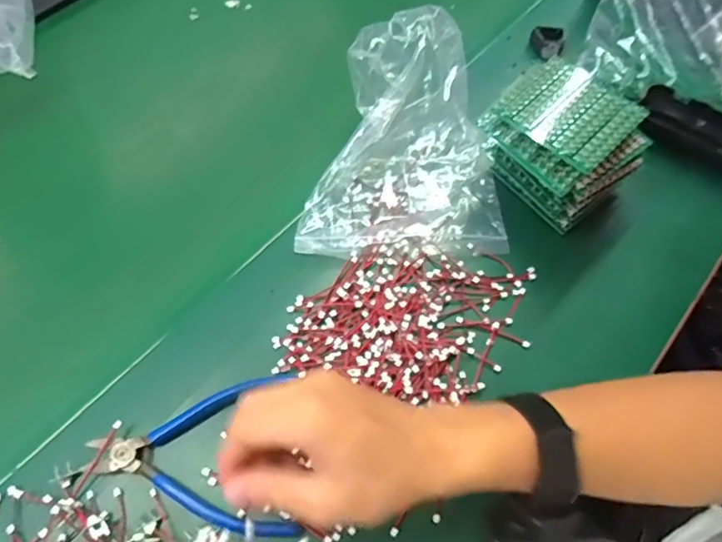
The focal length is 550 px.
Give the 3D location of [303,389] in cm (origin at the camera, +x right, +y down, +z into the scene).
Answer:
(-2.9, 6.1, 28.7)

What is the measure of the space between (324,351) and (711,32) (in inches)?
18.75

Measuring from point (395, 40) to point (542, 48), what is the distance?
183 mm

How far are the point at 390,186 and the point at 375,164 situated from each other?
30 millimetres

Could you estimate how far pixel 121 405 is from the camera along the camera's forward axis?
0.917m

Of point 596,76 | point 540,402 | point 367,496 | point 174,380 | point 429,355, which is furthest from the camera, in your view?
point 174,380

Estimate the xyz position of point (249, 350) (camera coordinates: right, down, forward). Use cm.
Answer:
(-20.8, 14.9, 104.2)

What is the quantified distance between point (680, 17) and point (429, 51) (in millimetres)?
272

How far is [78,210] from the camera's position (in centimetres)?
89.7

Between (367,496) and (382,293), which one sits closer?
(367,496)

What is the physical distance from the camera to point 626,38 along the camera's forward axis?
539mm

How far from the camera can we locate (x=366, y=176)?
488mm

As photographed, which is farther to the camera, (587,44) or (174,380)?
(174,380)

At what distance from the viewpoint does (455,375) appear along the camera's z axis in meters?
0.405

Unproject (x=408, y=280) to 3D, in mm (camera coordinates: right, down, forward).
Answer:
(38, 8, 443)

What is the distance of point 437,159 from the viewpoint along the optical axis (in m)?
0.484

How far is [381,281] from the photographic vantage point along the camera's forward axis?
0.435 m

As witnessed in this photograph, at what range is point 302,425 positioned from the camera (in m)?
0.279

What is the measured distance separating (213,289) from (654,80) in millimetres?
801

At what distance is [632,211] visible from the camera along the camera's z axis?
48.9 centimetres

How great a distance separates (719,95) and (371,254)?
38.2 centimetres

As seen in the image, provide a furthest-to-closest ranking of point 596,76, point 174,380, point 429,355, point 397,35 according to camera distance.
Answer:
point 174,380, point 596,76, point 397,35, point 429,355
